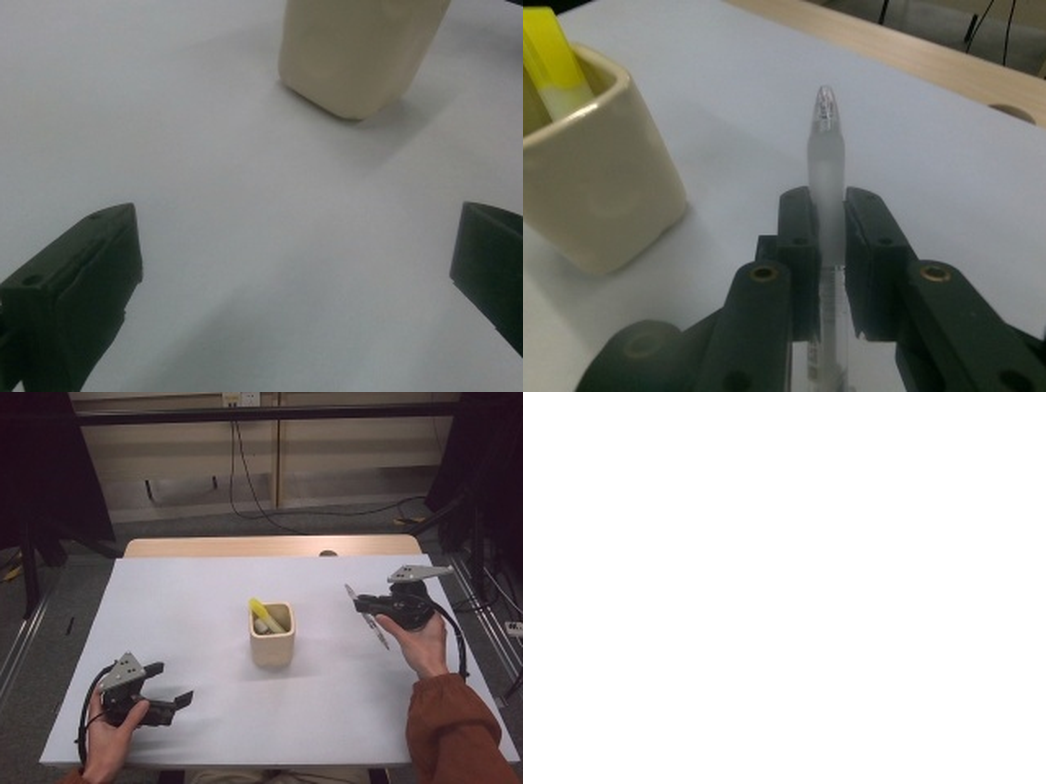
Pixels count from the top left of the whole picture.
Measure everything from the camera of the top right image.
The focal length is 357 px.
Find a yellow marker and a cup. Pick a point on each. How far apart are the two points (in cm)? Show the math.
Yellow marker: pixel (546, 56), depth ~ 18.1 cm
Cup: pixel (572, 178), depth ~ 16.6 cm
Difference in the image plane ~ 6.8 cm
Depth difference = 18.1 - 16.6 = 1.5 cm
Total distance = sqrt(difference in the image plane**2 + depth difference**2) = sqrt(6.8**2 + 1.5**2) = 7.0 cm
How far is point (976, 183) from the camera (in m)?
0.253
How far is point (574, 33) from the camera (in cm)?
44.7
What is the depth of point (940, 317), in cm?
5.7
